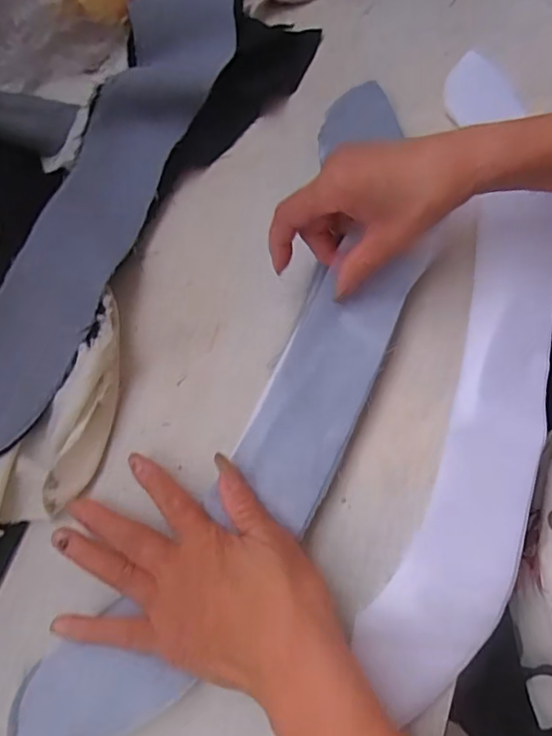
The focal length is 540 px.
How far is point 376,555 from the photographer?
1.079ft

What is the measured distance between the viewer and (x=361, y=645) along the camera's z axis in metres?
0.31

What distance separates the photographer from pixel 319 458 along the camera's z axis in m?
0.33

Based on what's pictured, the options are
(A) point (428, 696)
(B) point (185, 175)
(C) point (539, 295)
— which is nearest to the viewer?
(A) point (428, 696)

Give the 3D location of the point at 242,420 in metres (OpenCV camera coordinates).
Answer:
(-0.019, 0.034, 0.362)

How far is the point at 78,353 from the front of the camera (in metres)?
0.35

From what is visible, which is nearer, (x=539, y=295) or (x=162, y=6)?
(x=539, y=295)

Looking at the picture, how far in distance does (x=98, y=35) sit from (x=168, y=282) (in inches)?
8.70

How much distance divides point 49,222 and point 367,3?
0.32m

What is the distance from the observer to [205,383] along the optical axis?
37.1 cm

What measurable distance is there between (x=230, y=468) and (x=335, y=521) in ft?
0.24

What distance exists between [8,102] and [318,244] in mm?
255

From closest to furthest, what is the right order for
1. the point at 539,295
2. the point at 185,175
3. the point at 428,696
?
the point at 428,696 → the point at 539,295 → the point at 185,175

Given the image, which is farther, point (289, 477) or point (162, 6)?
point (162, 6)

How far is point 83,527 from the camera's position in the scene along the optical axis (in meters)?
0.34

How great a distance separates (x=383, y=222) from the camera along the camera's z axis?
304 mm

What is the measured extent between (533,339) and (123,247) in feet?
0.93

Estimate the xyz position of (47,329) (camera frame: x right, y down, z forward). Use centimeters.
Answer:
(-14.1, -2.5, 35.9)

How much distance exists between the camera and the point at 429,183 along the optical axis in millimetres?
290

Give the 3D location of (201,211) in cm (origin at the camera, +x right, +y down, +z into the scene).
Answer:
(-5.3, -11.8, 41.0)

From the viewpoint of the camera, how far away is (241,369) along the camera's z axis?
371 millimetres

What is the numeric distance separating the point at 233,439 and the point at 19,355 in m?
0.14
